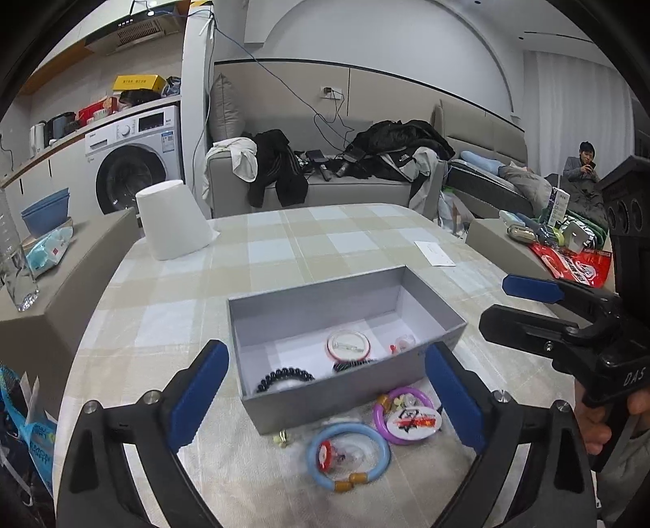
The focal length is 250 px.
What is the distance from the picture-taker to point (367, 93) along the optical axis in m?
1.568

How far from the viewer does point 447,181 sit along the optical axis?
6.409ft

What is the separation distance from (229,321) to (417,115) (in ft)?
7.627

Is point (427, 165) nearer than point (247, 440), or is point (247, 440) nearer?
point (247, 440)

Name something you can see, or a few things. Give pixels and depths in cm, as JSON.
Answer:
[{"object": "grey box", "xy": [349, 293], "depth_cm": 24.5}, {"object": "worktop", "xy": [284, 244], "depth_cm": 42.2}]

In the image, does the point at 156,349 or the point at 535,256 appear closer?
the point at 156,349

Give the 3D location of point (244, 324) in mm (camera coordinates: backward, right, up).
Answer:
(-216, -73, -43)

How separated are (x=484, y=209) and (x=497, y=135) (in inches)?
51.93

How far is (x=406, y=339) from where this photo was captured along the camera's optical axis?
0.250 meters

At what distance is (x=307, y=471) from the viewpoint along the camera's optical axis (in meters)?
0.139

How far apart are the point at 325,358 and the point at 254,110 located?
1.762 metres

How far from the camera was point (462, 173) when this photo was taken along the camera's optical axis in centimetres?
176.4

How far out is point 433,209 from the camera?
1.446 m

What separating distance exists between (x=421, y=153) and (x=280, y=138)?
0.808 meters

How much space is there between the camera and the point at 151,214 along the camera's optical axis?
31.9 centimetres

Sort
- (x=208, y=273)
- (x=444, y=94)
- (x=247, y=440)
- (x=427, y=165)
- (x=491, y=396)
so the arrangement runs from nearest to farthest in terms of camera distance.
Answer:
1. (x=491, y=396)
2. (x=247, y=440)
3. (x=208, y=273)
4. (x=427, y=165)
5. (x=444, y=94)

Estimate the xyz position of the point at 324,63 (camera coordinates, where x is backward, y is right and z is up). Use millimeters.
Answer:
(-1355, -4, 1592)

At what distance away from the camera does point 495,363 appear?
0.217 m
